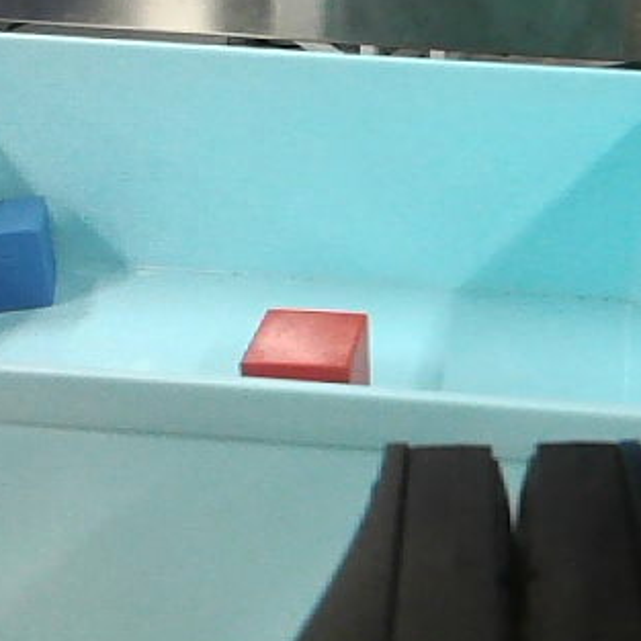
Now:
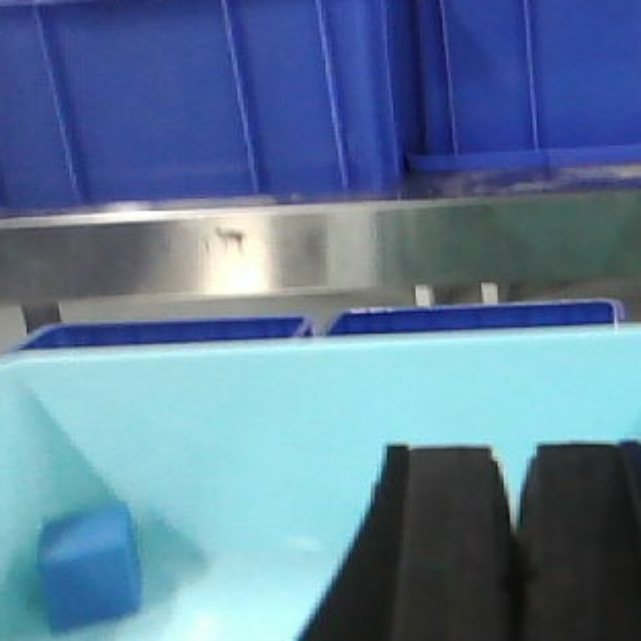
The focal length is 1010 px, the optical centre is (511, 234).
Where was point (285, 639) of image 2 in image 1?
[206, 342]
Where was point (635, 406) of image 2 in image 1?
[596, 151]
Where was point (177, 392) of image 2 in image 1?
[104, 85]
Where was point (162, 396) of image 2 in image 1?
[89, 87]
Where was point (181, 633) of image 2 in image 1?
[96, 328]
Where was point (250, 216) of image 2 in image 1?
out of view
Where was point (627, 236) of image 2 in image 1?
[595, 13]
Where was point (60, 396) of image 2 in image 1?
out of view
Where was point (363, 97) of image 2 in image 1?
out of view
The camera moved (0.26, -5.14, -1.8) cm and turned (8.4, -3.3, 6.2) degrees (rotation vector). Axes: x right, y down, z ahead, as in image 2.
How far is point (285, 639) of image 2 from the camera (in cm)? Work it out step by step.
Match in image 1: (206, 342)
Lens distortion: small
Corrected for the turn = (206, 342) rotated by (-8.4, 3.3, -6.2) degrees = (282, 522)
Disparity in y = 522 − 639 = -117 px
Pixels from centre = 522 − 234 = 288 px
Depth = (focal length × move down − pixels from centre × move ahead) / disparity = (1010 × (-5.14) − 288 × (-1.8)) / (-117) = (-5191.4 − (-518.4)) / (-117) = -4673 / (-117) = 39.9 cm
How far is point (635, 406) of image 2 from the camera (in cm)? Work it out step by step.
Match in image 1: (596, 151)
Lens distortion: small
Corrected for the turn = (596, 151) rotated by (-8.4, 3.3, -6.2) degrees = (653, 287)
Disparity in y = 287 − 406 = -119 px
Pixels from centre = 287 − 234 = 53 px
Depth = (focal length × move down − pixels from centre × move ahead) / disparity = (1010 × (-5.14) − 53 × (-1.8)) / (-119) = (-5191.4 − (-95.4)) / (-119) = -5096 / (-119) = 42.8 cm
